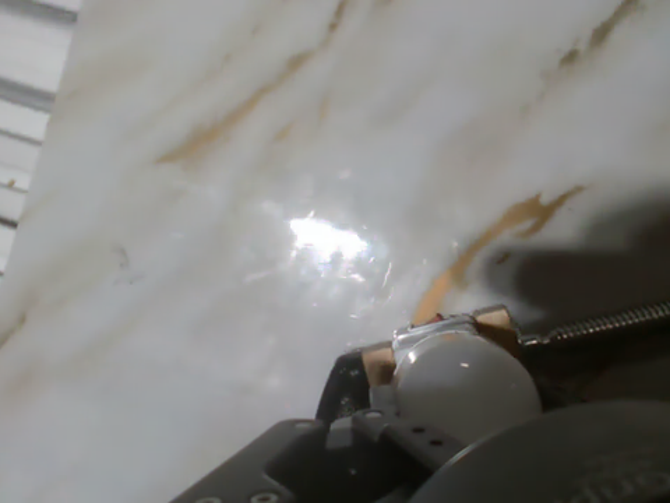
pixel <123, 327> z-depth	331 mm
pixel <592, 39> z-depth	311 mm
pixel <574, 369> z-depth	309 mm
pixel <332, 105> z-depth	322 mm
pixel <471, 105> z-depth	316 mm
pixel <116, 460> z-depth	329 mm
